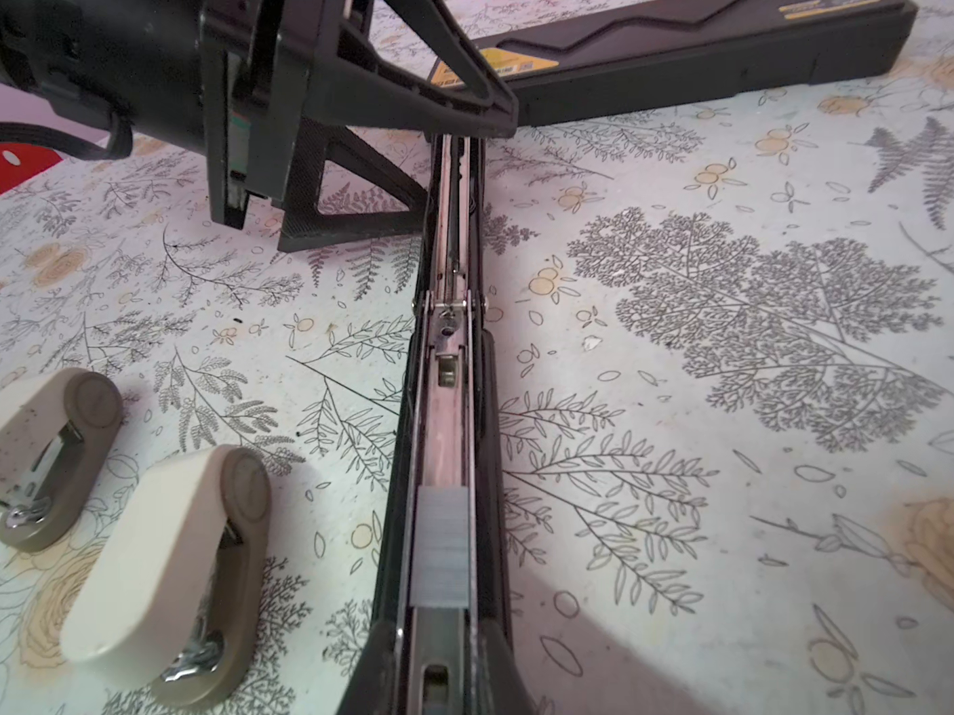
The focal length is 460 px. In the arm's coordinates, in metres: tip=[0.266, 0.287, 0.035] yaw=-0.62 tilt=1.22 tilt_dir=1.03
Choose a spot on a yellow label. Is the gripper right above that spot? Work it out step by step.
Yellow label: pixel (520, 60)
Going straight down, the gripper lands at: (430, 649)
Gap right in the picture ≈ 0.061 m
Gap up in the picture ≈ 0.300 m
Picture right, in the arm's axes = (cos(yaw), sin(yaw)) = (cos(-0.62), sin(-0.62)) = (0.814, -0.581)
Picture up, in the arm's axes = (-sin(yaw), cos(yaw)) = (0.581, 0.814)
Move = gap right * picture right + gap up * picture up = 0.061 * (0.814, -0.581) + 0.300 * (0.581, 0.814) = (0.224, 0.209) m
Target = tip + move = (0.266, 0.287) + (0.224, 0.209) = (0.490, 0.496) m
Length of the move = sqrt(0.224^2 + 0.209^2) = 0.306 m
Lined up (within 0.02 m)? 0.306 >= 0.02, so no
